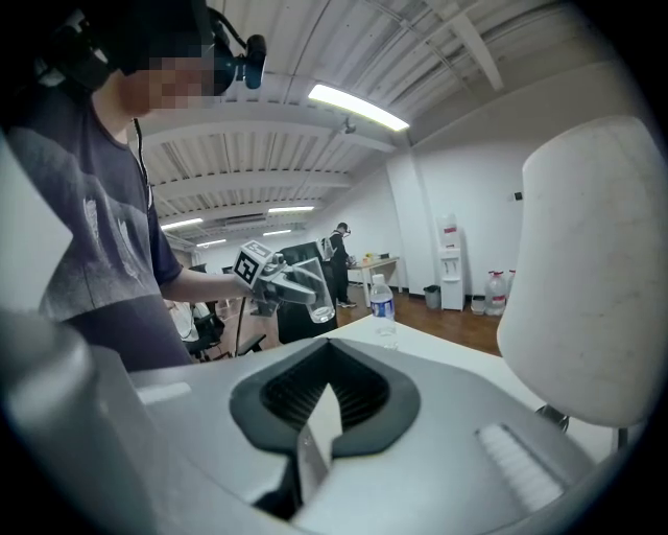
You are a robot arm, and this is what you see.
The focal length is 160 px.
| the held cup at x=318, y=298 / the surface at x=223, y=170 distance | 3.5 m |
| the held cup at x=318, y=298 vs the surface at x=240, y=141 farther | the surface at x=240, y=141 |
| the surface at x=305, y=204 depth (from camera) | 4.9 m |
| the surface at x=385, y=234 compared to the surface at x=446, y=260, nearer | the surface at x=446, y=260 |
